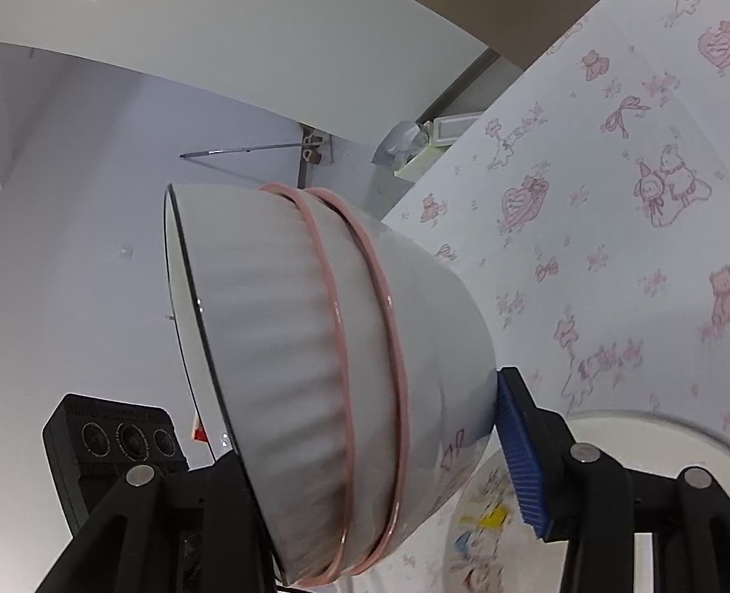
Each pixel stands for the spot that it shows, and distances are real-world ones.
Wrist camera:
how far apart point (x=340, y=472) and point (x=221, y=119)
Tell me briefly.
Around 342.0 centimeters.

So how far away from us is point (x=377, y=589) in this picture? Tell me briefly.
That's 33.3 centimeters.

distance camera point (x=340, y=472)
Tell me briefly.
Around 7.6 centimeters.

